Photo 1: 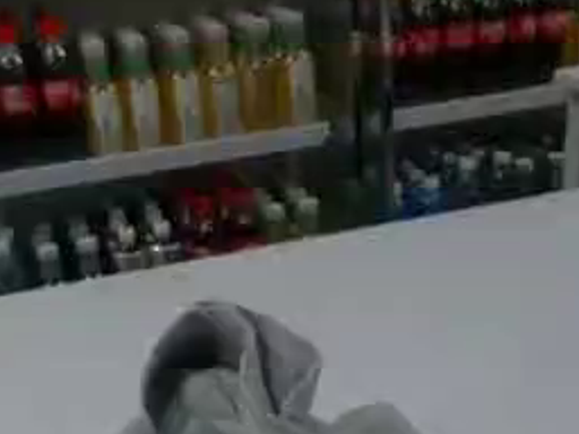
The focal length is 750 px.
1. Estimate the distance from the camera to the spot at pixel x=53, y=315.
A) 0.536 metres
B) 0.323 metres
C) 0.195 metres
A
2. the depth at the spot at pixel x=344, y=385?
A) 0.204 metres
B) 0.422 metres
B
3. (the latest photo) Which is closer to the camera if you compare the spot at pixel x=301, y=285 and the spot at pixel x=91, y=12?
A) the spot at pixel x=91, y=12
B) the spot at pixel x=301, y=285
B
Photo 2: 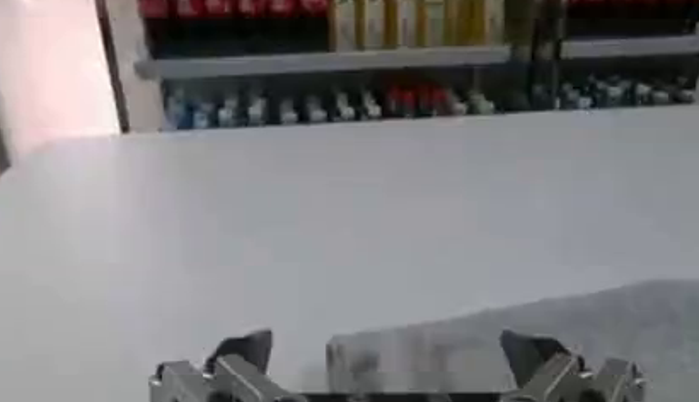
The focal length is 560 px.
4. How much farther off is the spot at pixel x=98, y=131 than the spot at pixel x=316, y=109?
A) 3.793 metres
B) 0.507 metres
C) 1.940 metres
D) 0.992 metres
B
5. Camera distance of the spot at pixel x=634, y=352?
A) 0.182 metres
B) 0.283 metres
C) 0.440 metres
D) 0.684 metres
B
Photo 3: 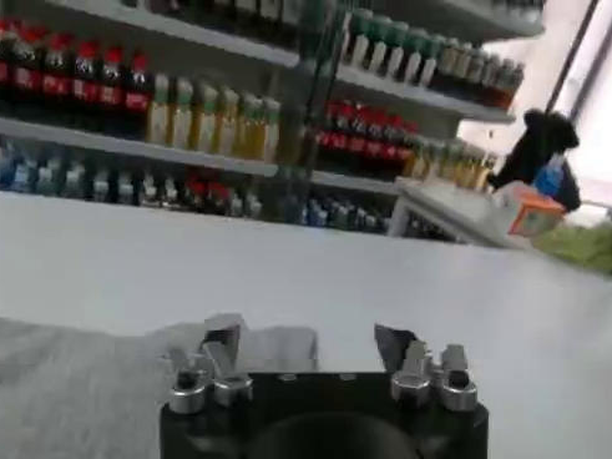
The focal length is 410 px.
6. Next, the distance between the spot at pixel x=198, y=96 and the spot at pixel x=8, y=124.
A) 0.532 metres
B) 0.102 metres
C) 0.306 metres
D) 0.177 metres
A
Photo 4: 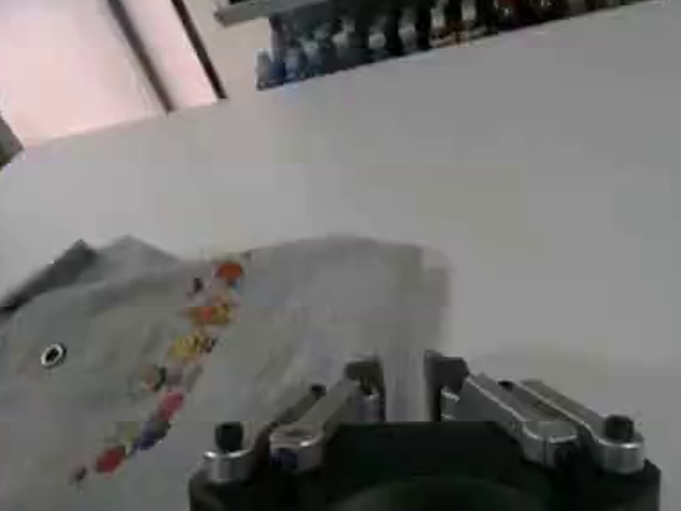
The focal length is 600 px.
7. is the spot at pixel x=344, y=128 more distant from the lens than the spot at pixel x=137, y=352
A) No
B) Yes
B
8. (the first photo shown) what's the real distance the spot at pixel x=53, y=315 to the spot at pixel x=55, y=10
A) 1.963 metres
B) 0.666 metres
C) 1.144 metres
C
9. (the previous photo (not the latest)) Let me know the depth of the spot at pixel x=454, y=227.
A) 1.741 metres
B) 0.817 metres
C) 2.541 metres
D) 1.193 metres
D
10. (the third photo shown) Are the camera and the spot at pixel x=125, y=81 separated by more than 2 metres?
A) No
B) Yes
A
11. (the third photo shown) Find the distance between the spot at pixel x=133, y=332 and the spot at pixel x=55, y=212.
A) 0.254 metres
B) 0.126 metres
A
